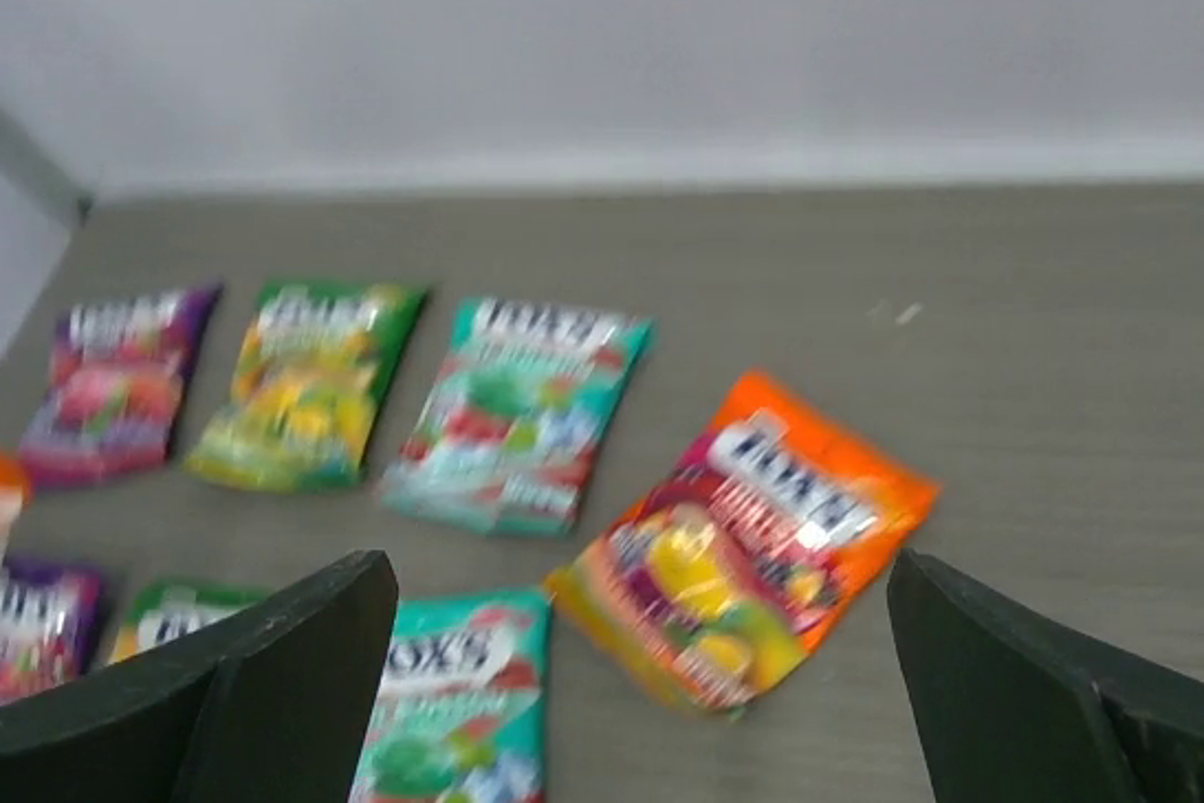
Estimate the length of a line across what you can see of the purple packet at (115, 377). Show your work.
Physical size: about 14.7 cm
Opposite edges: (81, 485), (141, 298)
Size in pixels = sqrt((141 - 81)^2 + (485 - 298)^2) = 196 px
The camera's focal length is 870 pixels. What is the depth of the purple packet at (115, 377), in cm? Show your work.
Depth = focal length * physical size / size in pixels = 870 * 14.7 / 196 = 65.2 cm
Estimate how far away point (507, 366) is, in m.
0.530
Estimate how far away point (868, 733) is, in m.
0.416
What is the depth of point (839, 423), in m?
0.495
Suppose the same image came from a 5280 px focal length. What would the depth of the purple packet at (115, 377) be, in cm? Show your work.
Depth = focal length * physical size / size in pixels = 5280 * 14.7 / 196 = 396.0 cm
